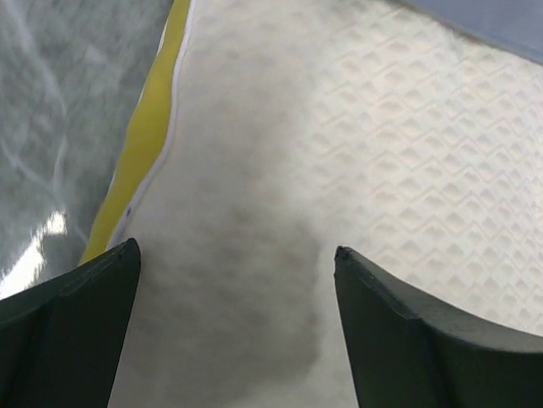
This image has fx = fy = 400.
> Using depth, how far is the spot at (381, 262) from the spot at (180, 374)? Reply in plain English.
Straight-line distance, the spot at (381, 262) to the spot at (180, 374): 10.1 cm.
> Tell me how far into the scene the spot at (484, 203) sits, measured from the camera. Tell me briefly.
The depth at the spot at (484, 203) is 21.6 cm.
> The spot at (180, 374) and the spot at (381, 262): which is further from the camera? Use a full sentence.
Between the spot at (381, 262) and the spot at (180, 374), the one that lies farther from the camera is the spot at (381, 262).
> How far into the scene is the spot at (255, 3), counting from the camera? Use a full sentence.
Seen from the camera, the spot at (255, 3) lies at a depth of 17.1 cm.
